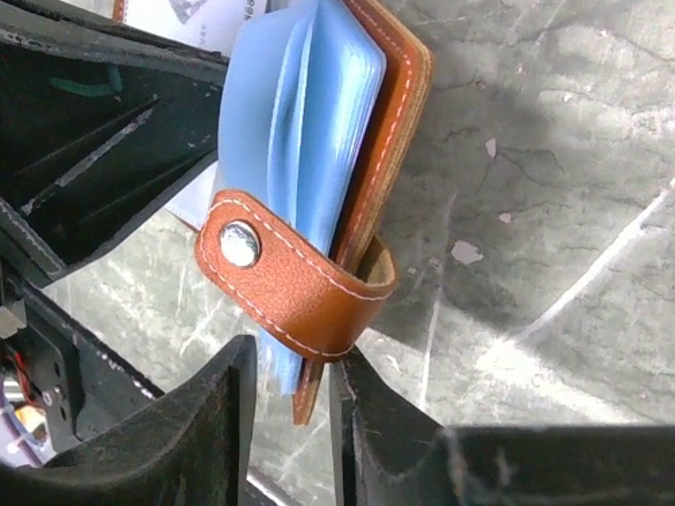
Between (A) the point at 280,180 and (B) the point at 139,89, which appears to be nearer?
(A) the point at 280,180

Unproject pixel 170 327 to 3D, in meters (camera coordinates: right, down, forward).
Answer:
(-0.077, 0.034, 0.267)

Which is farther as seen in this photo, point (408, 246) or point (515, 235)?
point (408, 246)

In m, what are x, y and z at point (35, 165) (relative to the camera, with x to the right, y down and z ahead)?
(-0.076, -0.022, 0.146)

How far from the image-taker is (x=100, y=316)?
1.023 ft

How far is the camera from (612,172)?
130 mm

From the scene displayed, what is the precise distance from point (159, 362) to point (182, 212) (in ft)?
0.31

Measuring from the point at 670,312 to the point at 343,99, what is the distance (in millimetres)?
85

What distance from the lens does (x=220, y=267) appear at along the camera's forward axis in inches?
4.80

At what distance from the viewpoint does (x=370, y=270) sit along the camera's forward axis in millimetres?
124

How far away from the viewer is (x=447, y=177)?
156mm

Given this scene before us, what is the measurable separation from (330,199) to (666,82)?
71 millimetres

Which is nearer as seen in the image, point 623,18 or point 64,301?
point 623,18

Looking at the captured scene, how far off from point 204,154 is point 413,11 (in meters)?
0.07

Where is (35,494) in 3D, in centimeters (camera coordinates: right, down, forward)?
(-2.3, 1.8, 4.2)

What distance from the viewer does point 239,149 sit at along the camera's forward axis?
0.402ft

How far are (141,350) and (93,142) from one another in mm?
167

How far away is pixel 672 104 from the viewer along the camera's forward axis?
12.0cm

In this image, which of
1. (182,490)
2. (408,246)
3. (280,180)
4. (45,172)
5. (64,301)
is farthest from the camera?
(64,301)

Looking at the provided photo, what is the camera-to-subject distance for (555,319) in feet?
0.48

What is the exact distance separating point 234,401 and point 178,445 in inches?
1.64

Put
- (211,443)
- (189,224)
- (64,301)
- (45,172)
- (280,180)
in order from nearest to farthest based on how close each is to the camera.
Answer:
(211,443) → (280,180) → (45,172) → (189,224) → (64,301)

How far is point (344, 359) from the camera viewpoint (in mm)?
126
